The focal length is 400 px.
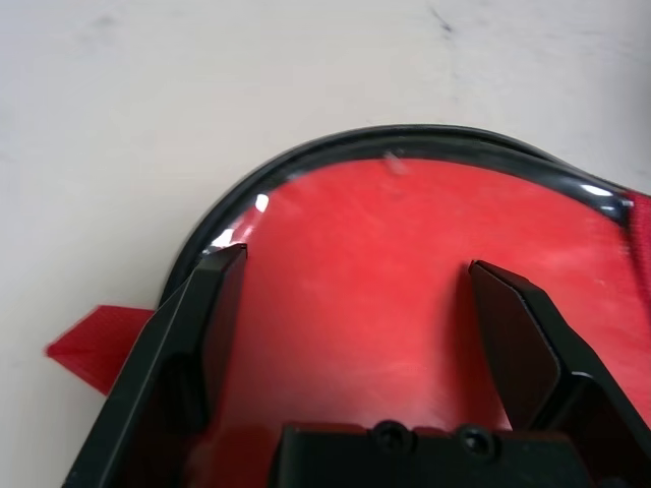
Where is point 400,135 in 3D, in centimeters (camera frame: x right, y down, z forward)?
(2.7, -4.0, 14.5)

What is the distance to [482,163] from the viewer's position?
0.477ft

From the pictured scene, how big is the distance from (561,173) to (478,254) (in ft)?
0.149

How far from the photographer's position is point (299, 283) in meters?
0.128

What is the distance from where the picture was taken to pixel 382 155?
0.471 feet

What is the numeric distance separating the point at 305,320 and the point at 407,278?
36mm

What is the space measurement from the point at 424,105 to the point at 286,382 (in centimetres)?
15.7

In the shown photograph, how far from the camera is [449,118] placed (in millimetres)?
205

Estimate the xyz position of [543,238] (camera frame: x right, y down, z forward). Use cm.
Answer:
(7.6, -0.3, 13.9)

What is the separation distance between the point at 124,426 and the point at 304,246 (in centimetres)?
7.8

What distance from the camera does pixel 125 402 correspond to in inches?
2.63

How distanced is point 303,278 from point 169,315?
0.163 ft

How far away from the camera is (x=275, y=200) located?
136 mm

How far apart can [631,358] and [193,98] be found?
0.685 ft

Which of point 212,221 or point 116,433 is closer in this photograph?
point 116,433

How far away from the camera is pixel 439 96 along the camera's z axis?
8.26 inches

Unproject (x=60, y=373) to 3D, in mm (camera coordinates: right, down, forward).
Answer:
(-93, 45, 140)

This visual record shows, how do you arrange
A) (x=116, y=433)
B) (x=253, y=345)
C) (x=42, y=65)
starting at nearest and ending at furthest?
(x=116, y=433), (x=253, y=345), (x=42, y=65)

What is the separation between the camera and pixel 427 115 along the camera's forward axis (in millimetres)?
205

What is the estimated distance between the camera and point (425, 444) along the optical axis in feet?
0.197

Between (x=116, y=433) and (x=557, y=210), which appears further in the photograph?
(x=557, y=210)

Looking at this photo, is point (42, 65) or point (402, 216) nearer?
point (402, 216)

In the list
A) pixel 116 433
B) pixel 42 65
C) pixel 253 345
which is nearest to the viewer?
pixel 116 433
